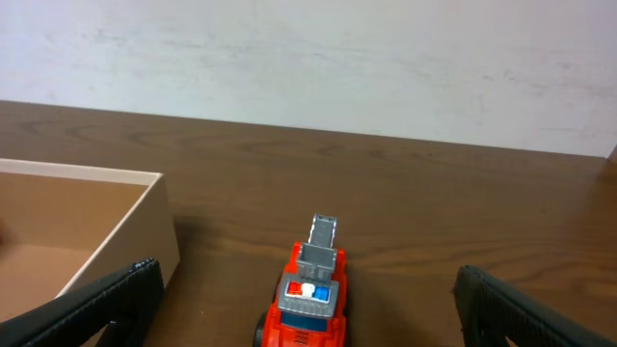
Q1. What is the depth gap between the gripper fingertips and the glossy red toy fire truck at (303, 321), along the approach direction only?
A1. around 78 mm

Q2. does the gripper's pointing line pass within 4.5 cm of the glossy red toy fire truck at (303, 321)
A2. no

